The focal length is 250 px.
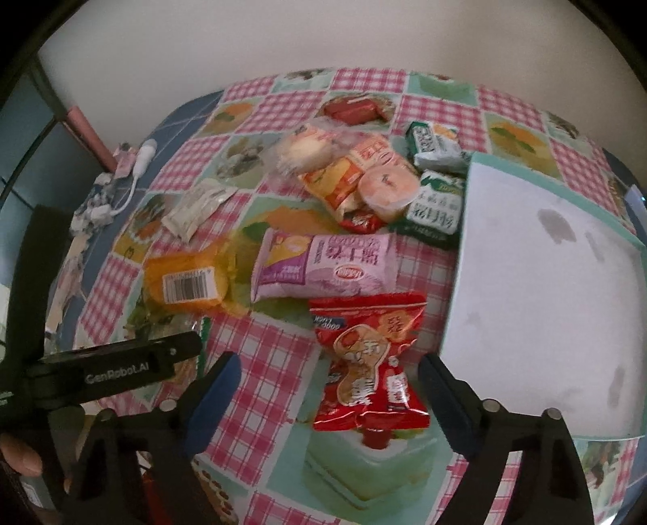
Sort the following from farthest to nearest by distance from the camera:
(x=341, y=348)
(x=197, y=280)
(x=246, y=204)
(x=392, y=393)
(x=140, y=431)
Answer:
(x=246, y=204)
(x=197, y=280)
(x=341, y=348)
(x=392, y=393)
(x=140, y=431)

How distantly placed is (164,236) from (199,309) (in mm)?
142

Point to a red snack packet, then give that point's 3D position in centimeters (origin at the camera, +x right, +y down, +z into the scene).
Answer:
(368,364), at (2.1, 4.1, 12.2)

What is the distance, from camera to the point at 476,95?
259mm

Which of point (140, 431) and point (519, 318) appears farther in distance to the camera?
point (519, 318)

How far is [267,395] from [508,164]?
0.992 ft

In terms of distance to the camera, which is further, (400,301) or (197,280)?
(197,280)

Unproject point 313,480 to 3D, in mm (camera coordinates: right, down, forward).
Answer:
(-10, 133, 130)

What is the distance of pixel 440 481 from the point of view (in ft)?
0.377

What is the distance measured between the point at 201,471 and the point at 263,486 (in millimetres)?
57

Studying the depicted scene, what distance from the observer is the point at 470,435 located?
5.6cm

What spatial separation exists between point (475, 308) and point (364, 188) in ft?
0.406

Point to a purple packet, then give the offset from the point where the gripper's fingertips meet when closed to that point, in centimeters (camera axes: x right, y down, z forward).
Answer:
(324,267), offset (-0.3, -4.8, 3.1)

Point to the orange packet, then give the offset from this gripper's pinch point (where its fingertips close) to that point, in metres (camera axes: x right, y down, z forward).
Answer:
(186, 279), offset (-0.113, -0.041, 0.046)

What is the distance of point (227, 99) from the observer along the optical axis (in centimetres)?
38.9

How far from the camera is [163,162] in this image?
356 millimetres

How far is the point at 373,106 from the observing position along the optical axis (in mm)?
254

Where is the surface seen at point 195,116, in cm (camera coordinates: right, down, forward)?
(-31.1, -39.5, 42.6)

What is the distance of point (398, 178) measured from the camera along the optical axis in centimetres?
17.9

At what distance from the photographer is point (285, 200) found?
24.0 centimetres
